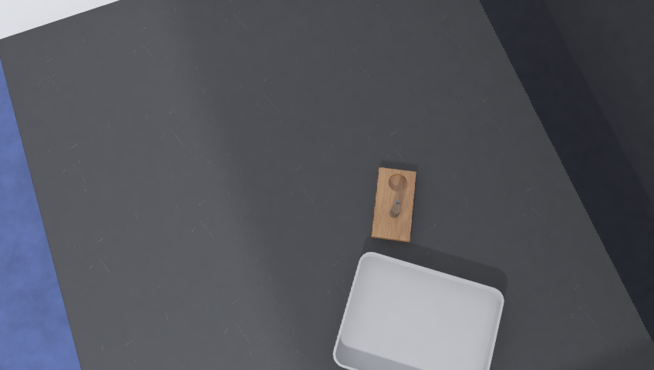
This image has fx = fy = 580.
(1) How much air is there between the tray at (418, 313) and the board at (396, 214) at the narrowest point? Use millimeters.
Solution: 27
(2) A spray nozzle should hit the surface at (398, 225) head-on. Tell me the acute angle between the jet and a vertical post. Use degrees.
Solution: 0
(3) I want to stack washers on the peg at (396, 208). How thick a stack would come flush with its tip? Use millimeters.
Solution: 36
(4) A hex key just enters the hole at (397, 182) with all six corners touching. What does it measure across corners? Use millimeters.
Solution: 30
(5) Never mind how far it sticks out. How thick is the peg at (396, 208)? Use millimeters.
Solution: 15
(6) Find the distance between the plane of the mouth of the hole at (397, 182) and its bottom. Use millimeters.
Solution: 9
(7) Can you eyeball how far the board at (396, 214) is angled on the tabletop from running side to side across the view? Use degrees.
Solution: 83
